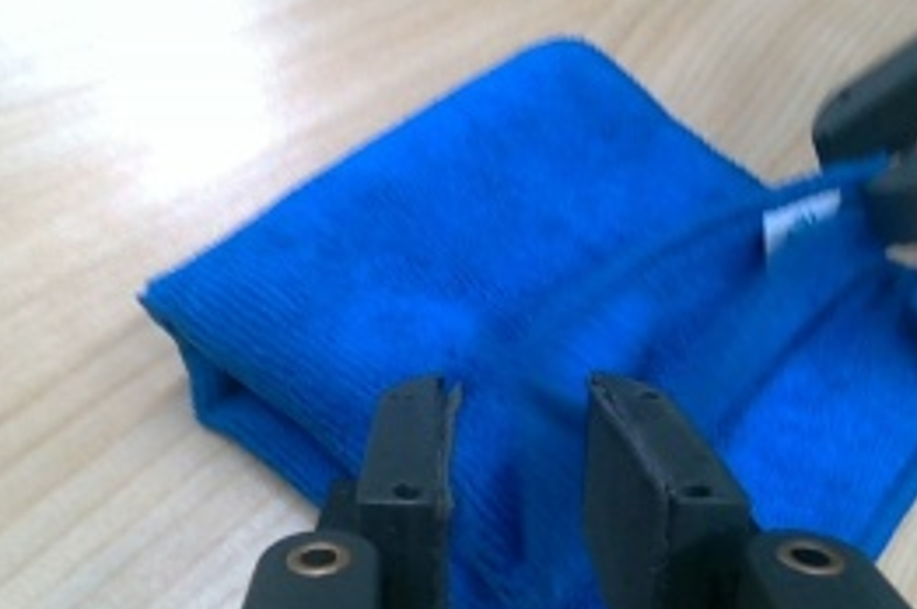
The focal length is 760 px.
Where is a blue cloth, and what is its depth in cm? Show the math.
Position in the image: (523, 250)
Edge pixels: (338, 166), (880, 545)
Apparent span = sqrt((880 - 338)**2 + (545 - 166)**2) = 661 px
True span ~ 14.3 cm
Depth = focal length * true span / apparent span = 760 * 14.3 / 661 = 16.4 cm
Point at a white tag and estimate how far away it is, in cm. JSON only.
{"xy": [806, 211], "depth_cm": 17.1}
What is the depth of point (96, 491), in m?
0.155
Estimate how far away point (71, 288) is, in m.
0.184
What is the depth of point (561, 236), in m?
0.183
